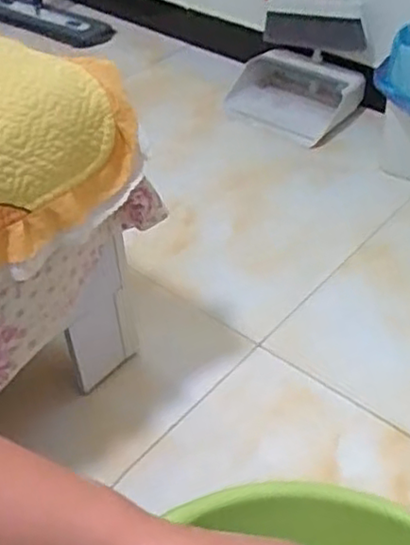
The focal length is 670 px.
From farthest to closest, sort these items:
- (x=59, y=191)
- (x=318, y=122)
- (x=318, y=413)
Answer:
(x=318, y=122), (x=318, y=413), (x=59, y=191)

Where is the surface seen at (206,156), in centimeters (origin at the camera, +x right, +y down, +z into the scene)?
(0.4, -25.7, 149.0)

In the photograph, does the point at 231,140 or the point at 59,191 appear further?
the point at 231,140

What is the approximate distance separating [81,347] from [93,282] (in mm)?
115

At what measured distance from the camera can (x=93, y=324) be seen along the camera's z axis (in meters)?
0.896

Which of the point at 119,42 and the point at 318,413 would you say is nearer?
the point at 318,413

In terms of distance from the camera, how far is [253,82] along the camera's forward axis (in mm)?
1629

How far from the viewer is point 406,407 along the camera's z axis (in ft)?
3.041

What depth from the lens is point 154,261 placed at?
1196mm

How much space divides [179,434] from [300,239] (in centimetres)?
47.0

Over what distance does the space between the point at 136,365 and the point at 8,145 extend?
0.460m

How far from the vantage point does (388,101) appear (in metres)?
1.282

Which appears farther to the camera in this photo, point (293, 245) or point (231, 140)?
point (231, 140)

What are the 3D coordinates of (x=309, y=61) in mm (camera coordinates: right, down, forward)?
(243, -489, 1565)

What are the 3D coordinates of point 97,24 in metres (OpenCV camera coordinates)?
(-0.304, -0.707, 1.942)

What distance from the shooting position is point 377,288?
1.131m

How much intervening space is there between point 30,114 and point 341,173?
32.29 inches

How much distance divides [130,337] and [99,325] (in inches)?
6.40

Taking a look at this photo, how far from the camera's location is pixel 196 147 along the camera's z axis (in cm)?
147.2

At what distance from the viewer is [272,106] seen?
1.566 metres

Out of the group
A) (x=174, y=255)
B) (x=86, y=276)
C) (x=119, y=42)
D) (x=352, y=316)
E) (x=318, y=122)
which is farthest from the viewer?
(x=119, y=42)

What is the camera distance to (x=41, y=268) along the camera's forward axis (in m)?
0.727

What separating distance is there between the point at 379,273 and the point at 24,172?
69.3 centimetres
